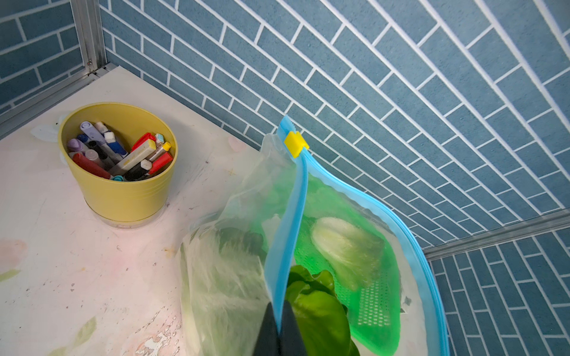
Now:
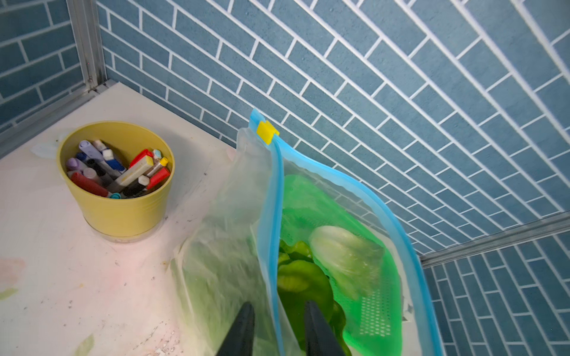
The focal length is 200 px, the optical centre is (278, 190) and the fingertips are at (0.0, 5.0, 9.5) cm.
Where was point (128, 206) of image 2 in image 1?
[130, 189]
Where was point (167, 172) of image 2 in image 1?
[169, 157]
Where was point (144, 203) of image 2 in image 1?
[146, 187]
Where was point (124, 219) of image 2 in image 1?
[125, 203]
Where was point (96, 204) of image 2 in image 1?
[98, 186]
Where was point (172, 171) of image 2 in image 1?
[174, 156]
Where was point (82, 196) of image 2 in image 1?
[84, 178]
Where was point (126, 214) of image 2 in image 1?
[128, 198]
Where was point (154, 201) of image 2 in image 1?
[156, 186]
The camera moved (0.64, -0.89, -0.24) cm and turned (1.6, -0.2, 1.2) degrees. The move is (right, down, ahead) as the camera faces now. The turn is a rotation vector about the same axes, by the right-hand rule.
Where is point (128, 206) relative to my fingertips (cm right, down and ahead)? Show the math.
Match in image 1: (130, 189)
Lens distortion: small
Corrected for the turn = (130, 189) rotated by (-1.6, 0.2, -1.2) degrees = (131, 198)
Parallax in y = 198 - 206 = -8 px, too small to triangulate
Depth by eye ≈ 24.0 cm
Right of the camera ≈ -18.0 cm
Down from the camera ≈ 1.7 cm
Offset = (right, down, depth) - fingertips = (-18.0, 1.7, 24.0) - (0.0, 5.0, 9.5) = (-18.0, -3.3, 14.5) cm
Would closing now pinch that exact spot? no
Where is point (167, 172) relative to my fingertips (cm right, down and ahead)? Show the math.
Match in image 1: (169, 157)
Lens distortion: small
Corrected for the turn = (169, 157) rotated by (-1.6, 0.2, -1.2) degrees = (170, 165)
Parallax in y = 165 - 172 = -7 px, too small to triangulate
Depth by eye ≈ 29.0 cm
Right of the camera ≈ -16.2 cm
Down from the camera ≈ -2.4 cm
Offset = (right, down, depth) - fingertips = (-16.2, -2.4, 29.0) - (0.0, 5.0, 9.5) = (-16.2, -7.4, 19.5) cm
Would closing now pinch that exact spot? no
